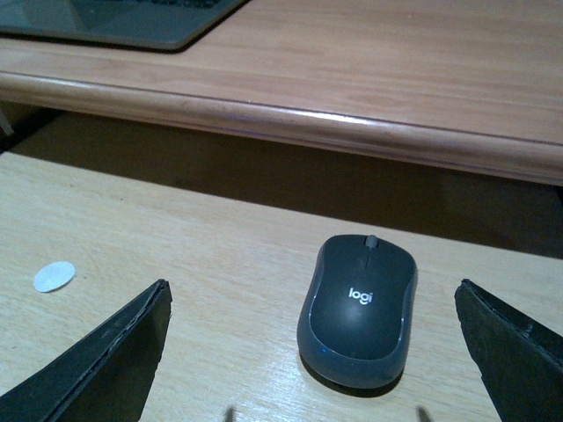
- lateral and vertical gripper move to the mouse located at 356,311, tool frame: right: 29mm, then down: 58mm
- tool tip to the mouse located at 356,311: 82mm
